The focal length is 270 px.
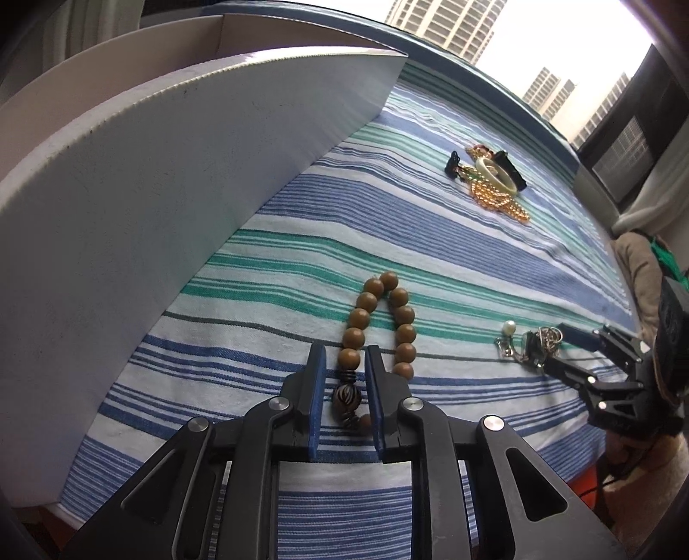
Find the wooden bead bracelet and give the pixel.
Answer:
(379, 328)

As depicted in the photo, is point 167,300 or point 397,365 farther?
point 397,365

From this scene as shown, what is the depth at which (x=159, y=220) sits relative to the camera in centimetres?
7.8

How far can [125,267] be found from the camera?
0.071 metres

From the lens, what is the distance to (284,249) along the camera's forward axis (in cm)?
15.0

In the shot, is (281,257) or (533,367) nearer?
(281,257)

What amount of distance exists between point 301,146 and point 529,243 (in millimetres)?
290

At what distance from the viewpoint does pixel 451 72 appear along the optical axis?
1.471 feet

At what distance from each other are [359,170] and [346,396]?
17.7cm

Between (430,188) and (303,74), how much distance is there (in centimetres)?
17.6

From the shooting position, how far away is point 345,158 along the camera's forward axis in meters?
0.219

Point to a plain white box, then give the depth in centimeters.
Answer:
(172, 181), 7.4 centimeters

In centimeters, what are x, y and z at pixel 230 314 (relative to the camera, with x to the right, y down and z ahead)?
(-5.5, 1.4, 12.1)

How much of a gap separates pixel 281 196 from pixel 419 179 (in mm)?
145

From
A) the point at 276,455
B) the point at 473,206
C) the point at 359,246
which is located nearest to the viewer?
the point at 276,455

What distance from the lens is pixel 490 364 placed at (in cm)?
15.8

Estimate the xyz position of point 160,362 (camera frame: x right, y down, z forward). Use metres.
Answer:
(-0.085, 0.036, 0.100)

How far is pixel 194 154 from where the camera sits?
76mm

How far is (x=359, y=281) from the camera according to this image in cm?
15.7
